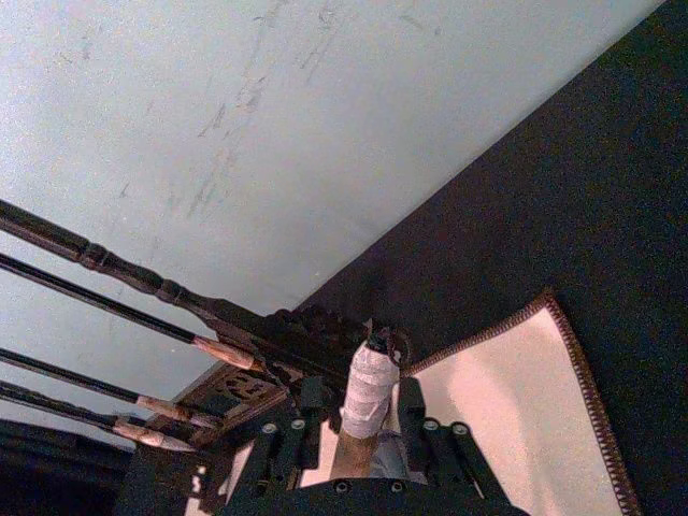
**Question:** I'm wondering how far the spot at (552, 464) is from the spot at (627, 69). Answer in centimeters. Number only.
**Answer:** 22.6

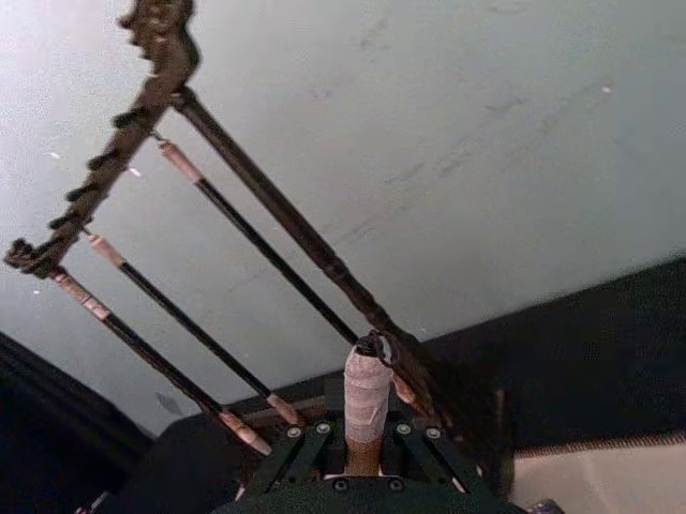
**Question:** I'm wondering how far the dark wooden rack located at (281, 220) is from the brush located at (367, 404). Answer in centimeters. Number only.
**Answer:** 13.2

